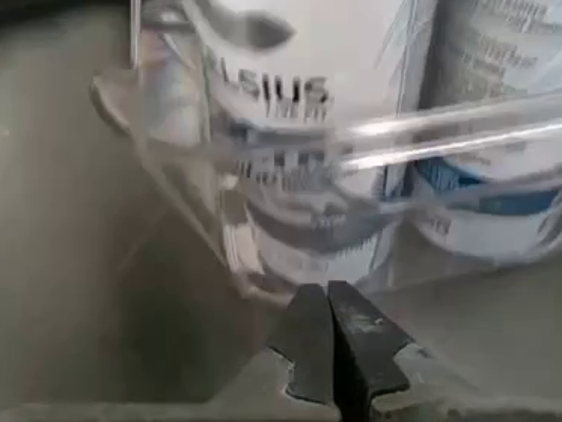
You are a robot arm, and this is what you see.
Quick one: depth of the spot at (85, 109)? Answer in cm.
28.2
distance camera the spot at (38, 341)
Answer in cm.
20.2
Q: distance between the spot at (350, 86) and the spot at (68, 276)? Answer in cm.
17.0
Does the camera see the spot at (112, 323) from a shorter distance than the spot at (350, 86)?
No
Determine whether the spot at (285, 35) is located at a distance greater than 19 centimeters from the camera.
No
